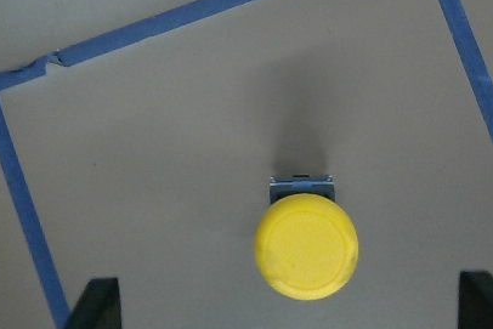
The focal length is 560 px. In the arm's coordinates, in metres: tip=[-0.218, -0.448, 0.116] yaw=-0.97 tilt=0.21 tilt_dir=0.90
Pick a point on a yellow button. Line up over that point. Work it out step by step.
Yellow button: pixel (305, 238)
Spot straight below the gripper: (285, 243)
Error right in the image ≈ 0.008 m
Error up in the image ≈ 0.002 m
Image right, in the arm's axes = (cos(yaw), sin(yaw)) = (cos(-0.97), sin(-0.97)) = (0.565, -0.825)
Image up, in the arm's axes = (-sin(yaw), cos(yaw)) = (0.825, 0.565)
Move = error right × image right + error up × image up = 0.008 × (0.565, -0.825) + 0.002 × (0.825, 0.565) = (0.006, -0.005) m
Goal = tip + move = (-0.218, -0.448) + (0.006, -0.005) = (-0.212, -0.453) m
Length of the move = √(0.006² + (-0.005)²) = 0.008 m
Lined up before the move (within 0.02 m)? 0.008 < 0.02, so yes
